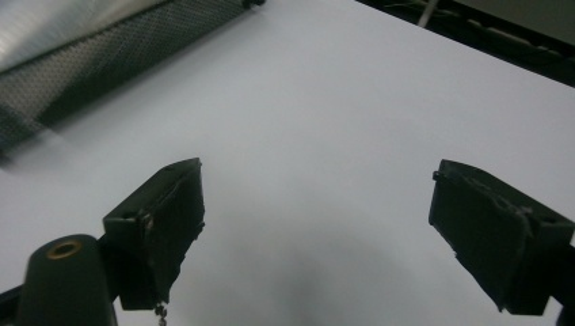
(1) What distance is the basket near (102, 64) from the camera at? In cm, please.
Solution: 22.3
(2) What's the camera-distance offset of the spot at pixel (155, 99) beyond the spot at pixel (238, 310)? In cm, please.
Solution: 8.8
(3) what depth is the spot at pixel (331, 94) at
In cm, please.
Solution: 28.3
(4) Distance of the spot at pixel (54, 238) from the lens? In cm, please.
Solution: 17.3
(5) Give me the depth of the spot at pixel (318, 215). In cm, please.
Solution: 20.3
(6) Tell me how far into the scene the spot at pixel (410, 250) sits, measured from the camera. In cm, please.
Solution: 19.6
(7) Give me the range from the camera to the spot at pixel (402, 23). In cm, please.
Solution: 38.6
